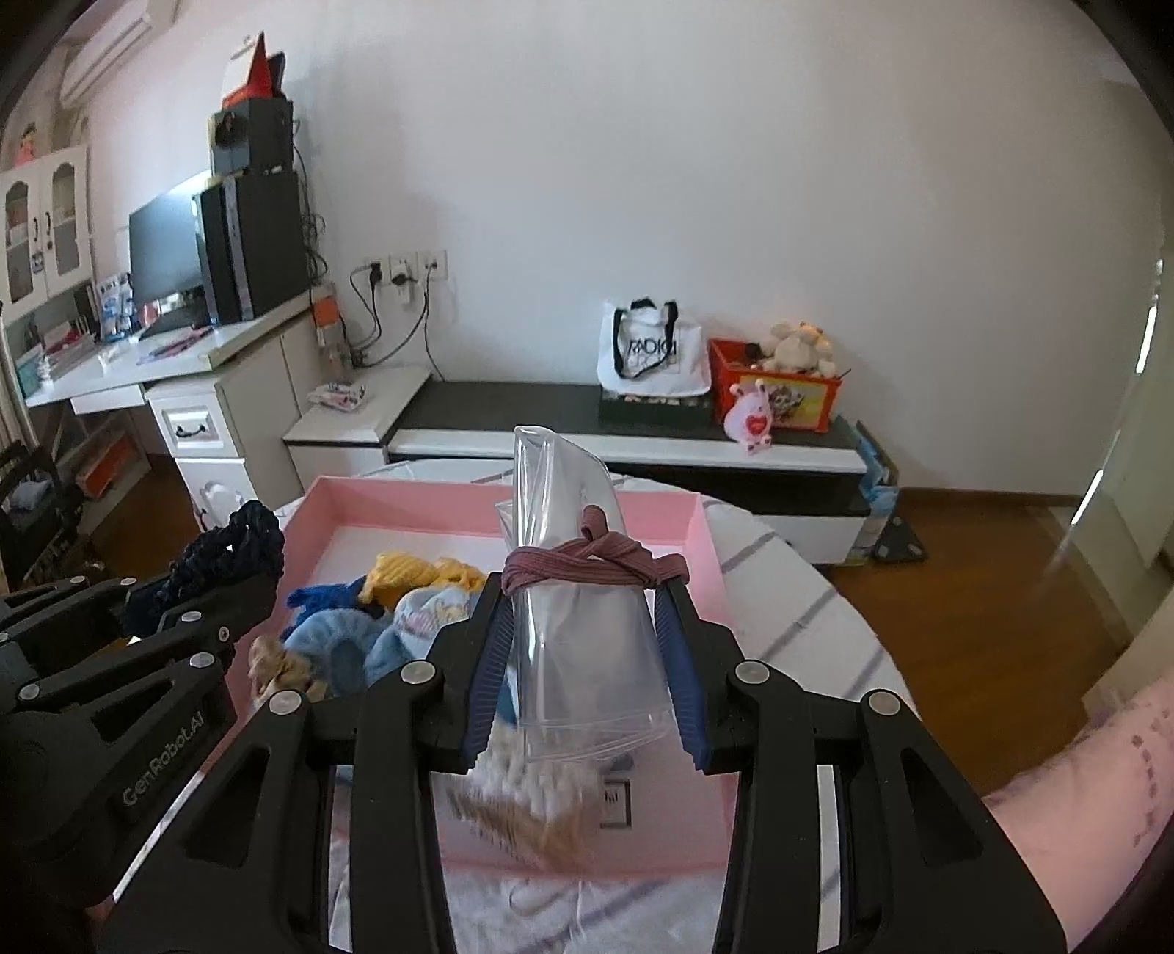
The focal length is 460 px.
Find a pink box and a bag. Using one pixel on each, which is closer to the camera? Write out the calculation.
Pink box: pixel (679, 809), depth ≈ 18.1 cm
Bag: pixel (650, 352), depth ≈ 114.2 cm
Depths: 18.1 < 114.2
Closer to the camera: pink box
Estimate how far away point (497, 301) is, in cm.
121.5
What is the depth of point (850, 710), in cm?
6.8
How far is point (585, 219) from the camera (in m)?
1.069
